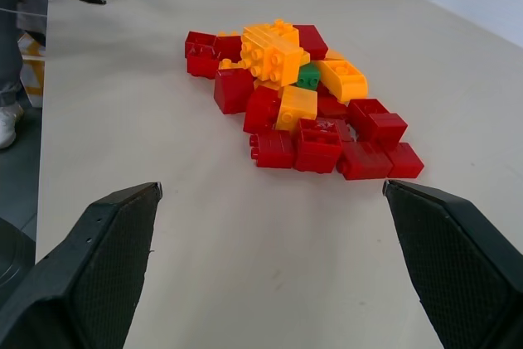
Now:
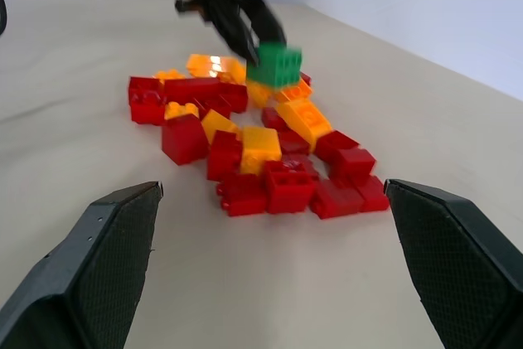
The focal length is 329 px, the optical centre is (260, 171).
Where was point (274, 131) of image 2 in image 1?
[314, 93]
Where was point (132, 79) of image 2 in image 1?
[190, 33]
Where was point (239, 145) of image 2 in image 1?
[277, 102]
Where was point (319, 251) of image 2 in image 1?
[336, 207]
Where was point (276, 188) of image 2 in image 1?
[304, 144]
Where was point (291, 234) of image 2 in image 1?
[313, 188]
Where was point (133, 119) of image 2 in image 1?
[188, 71]
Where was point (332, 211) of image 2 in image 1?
[358, 173]
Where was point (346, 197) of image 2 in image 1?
[375, 163]
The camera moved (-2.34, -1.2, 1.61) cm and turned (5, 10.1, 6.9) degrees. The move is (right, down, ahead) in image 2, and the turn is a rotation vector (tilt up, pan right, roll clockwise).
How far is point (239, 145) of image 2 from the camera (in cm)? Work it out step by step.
In image 1: (277, 102)
Lens distortion: small
Corrected for the turn = (277, 102) rotated by (-5, -10.1, -6.9) degrees = (212, 133)
Disparity in x = 212 - 239 = -27 px
Pixels from centre = 212 - 260 = -48 px
Depth = (focal length * move right - pixels from centre * move ahead) / disparity = (329 * (-2.34) - (-48) * 1.61) / (-27) = (-769.86 - (-77.28)) / (-27) = -692.58 / (-27) = 25.7 cm
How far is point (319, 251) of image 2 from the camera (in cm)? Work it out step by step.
In image 1: (336, 207)
Lens distortion: small
Corrected for the turn = (336, 207) rotated by (-5, -10.1, -6.9) degrees = (283, 229)
Disparity in x = 283 - 319 = -36 px
Pixels from centre = 283 - 260 = 23 px
Depth = (focal length * move right - pixels from centre * move ahead) / disparity = (329 * (-2.34) - 23 * 1.61) / (-36) = (-769.86 - 37.03) / (-36) = -806.89 / (-36) = 22.4 cm
